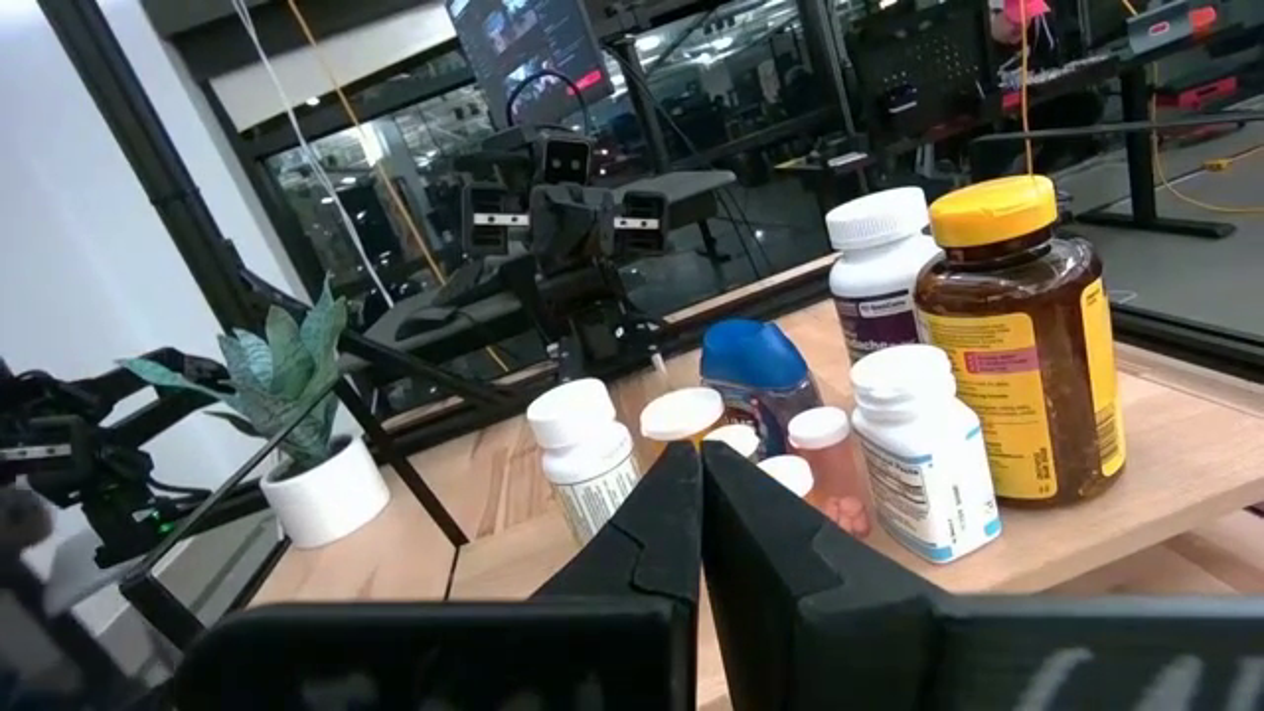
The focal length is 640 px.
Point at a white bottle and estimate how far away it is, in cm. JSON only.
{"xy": [919, 431], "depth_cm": 24.3}
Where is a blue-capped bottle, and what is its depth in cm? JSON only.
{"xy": [757, 372], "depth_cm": 31.8}
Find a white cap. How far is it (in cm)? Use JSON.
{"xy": [883, 216], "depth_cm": 32.1}
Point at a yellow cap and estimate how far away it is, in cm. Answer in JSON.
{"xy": [1002, 208], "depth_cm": 23.8}
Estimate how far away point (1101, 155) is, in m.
3.459
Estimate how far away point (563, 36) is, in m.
1.072
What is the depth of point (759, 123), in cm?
354.2
